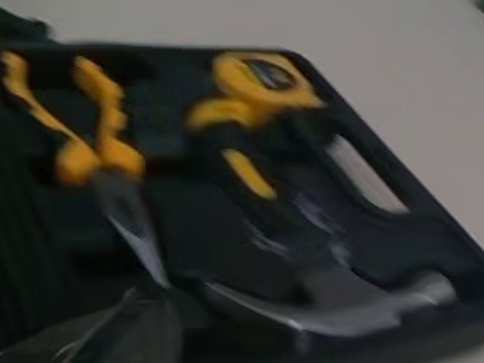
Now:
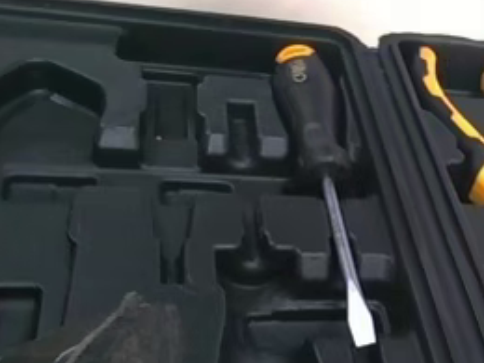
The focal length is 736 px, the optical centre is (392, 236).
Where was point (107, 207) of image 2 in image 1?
out of view
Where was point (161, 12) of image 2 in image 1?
out of view
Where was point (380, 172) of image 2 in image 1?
out of view
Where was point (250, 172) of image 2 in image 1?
out of view
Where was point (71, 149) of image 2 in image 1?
out of view
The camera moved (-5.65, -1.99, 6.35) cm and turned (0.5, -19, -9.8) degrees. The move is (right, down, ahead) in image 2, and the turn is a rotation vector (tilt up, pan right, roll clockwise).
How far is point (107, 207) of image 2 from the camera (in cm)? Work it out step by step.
Same point in image 1: out of view, so can't triangulate
Depth ≈ 22.1 cm
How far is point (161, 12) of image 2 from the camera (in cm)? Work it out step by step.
Same point in image 1: out of view, so can't triangulate
Depth ≈ 29.6 cm
